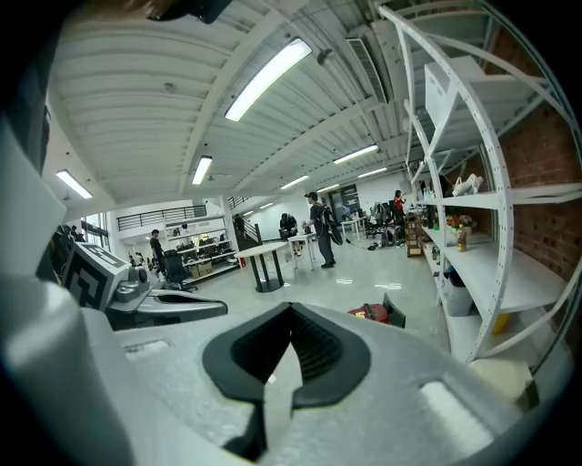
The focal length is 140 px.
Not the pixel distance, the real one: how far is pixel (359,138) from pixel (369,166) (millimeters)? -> About 2106 mm.
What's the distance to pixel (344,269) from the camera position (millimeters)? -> About 2540 mm.
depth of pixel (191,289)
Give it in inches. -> About 113.9 in.
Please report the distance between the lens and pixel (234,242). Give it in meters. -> About 4.714 m.
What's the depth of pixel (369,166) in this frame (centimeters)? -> About 464.8 cm.
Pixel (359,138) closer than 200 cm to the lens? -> No.
